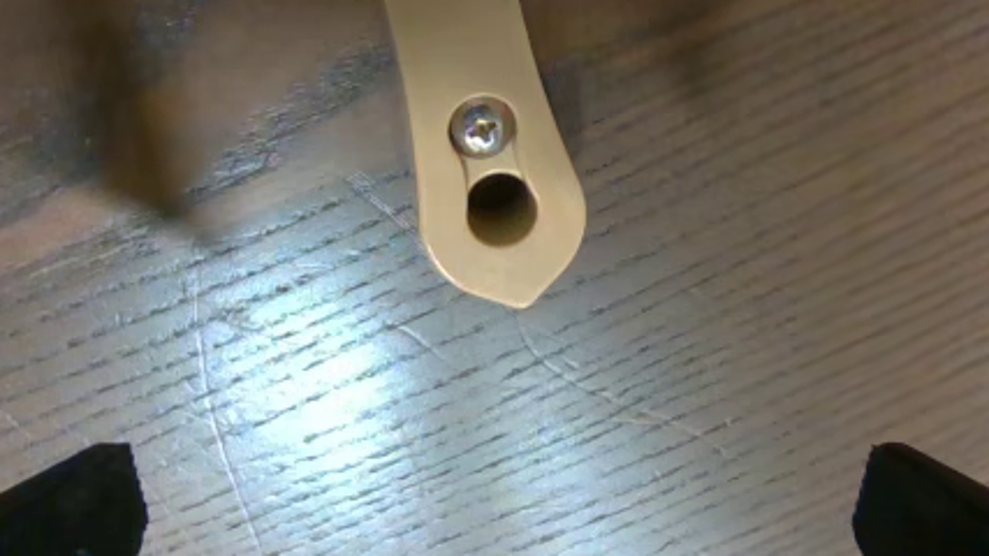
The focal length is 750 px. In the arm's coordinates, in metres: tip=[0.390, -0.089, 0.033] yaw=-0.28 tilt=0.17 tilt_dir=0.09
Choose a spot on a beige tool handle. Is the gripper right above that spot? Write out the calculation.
Beige tool handle: pixel (503, 214)
Where the gripper would land: (455, 337)
Error right in the picture: about 0.007 m
Error up in the picture: about 0.028 m
Picture right, in the arm's axes = (cos(yaw), sin(yaw)) = (cos(-0.28), sin(-0.28)) = (0.961, -0.276)
Picture up, in the arm's axes = (-sin(yaw), cos(yaw)) = (0.276, 0.961)
Move = error right * picture right + error up * picture up = 0.007 * (0.961, -0.276) + 0.028 * (0.276, 0.961) = (0.014, 0.025) m
New position = tip + move = (0.390, -0.089) + (0.014, 0.025) = (0.404, -0.064) m
Length of the move = sqrt(0.014^2 + 0.025^2) = 0.029 m
Lined up (within 0.02 m)? 0.029 >= 0.02, so no
